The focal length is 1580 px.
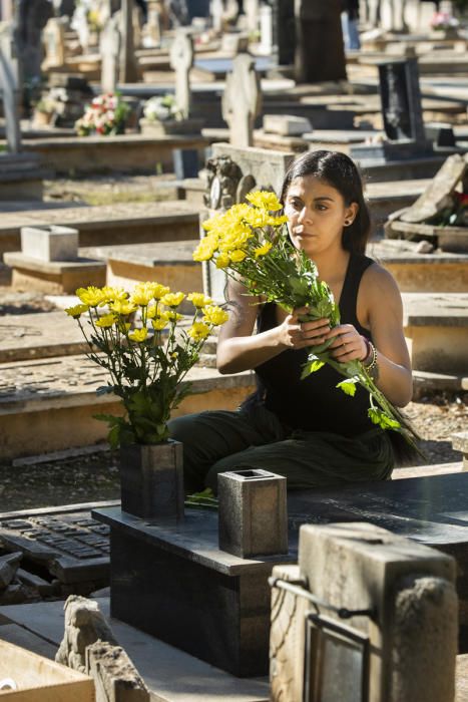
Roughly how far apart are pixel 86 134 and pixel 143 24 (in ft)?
124

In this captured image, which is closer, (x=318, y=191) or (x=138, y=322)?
(x=318, y=191)

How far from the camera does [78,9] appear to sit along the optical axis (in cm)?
4834

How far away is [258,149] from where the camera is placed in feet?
31.6

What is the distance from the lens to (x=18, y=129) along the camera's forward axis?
18828 mm

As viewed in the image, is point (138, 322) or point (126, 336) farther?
point (138, 322)

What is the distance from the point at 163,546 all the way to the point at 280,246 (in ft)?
2.98

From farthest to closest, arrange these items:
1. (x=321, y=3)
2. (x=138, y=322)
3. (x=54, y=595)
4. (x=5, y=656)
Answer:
(x=321, y=3)
(x=138, y=322)
(x=54, y=595)
(x=5, y=656)

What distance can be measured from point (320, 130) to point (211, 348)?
13.7 metres

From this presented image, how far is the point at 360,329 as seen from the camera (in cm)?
480

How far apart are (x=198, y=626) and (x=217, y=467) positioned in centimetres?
57

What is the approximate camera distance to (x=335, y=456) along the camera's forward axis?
4777mm

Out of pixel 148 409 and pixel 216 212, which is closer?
pixel 148 409

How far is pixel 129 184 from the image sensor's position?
19.1 m

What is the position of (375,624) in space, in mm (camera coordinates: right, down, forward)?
(265, 512, 2955)

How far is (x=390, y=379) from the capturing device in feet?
15.2

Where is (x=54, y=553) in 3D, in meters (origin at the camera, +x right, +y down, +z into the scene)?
(-0.60, 0.68, 5.30)

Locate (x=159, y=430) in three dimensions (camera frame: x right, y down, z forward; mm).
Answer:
(-209, 225, 4449)

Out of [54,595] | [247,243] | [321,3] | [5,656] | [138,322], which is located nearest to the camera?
[5,656]

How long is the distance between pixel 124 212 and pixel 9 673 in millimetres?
11082

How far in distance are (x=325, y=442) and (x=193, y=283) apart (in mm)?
5810

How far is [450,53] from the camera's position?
35.8m

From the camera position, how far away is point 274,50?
37.1 m
